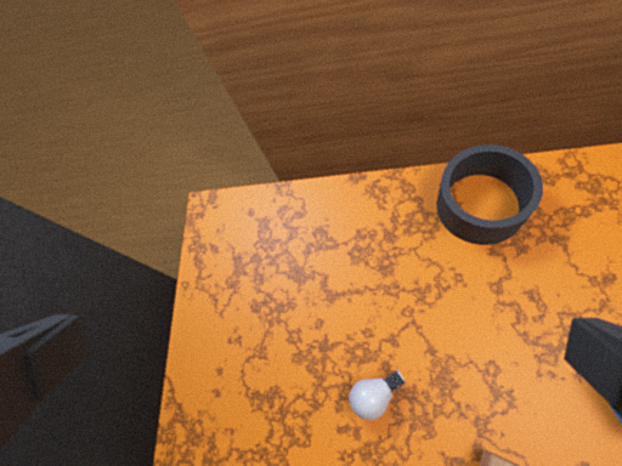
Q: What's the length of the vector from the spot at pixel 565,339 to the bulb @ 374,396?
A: 185mm.
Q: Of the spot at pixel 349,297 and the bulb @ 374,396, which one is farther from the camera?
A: The spot at pixel 349,297.
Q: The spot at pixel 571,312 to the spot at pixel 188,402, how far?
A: 392mm.
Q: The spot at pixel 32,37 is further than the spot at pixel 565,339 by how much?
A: 1711mm.
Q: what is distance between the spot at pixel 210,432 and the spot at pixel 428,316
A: 251mm.
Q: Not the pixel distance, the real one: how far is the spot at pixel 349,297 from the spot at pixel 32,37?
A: 2567mm.
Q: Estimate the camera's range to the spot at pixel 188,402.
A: 394mm.
